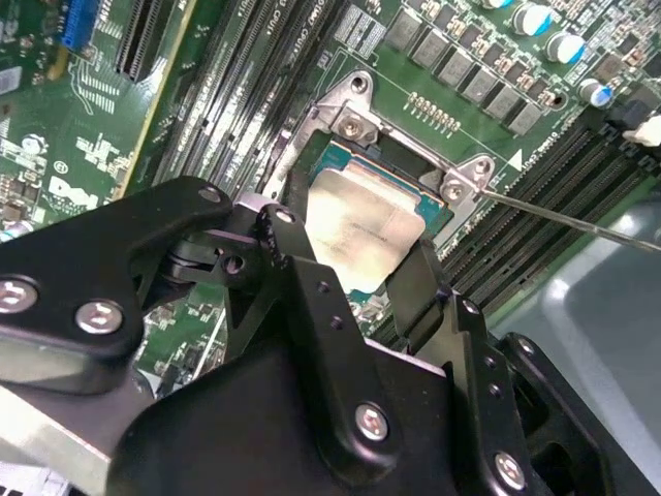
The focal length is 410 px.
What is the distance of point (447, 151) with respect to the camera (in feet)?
0.501

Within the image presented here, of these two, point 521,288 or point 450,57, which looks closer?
point 450,57

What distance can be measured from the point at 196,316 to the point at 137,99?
106mm

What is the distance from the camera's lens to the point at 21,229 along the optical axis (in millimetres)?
174

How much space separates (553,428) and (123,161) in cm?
16.6

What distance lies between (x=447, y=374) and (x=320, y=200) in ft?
0.229

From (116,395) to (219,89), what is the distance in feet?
0.367

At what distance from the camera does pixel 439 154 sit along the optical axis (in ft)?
0.502

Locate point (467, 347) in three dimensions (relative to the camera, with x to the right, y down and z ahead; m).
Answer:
(0.033, 0.024, 0.096)

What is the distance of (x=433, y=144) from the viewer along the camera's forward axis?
15.1 centimetres

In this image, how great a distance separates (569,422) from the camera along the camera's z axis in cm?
9.2

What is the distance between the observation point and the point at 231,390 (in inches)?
2.51

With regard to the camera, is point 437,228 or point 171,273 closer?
point 171,273

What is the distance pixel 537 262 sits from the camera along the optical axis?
178 mm

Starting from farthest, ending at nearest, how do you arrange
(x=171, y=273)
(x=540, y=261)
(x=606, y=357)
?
1. (x=540, y=261)
2. (x=606, y=357)
3. (x=171, y=273)

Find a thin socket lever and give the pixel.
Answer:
[576, 223]

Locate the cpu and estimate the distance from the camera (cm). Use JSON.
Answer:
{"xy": [364, 230], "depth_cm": 14.4}

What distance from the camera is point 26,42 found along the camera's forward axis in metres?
0.110

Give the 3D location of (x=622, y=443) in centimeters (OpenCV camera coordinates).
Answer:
(9.5, 6.4, 13.1)
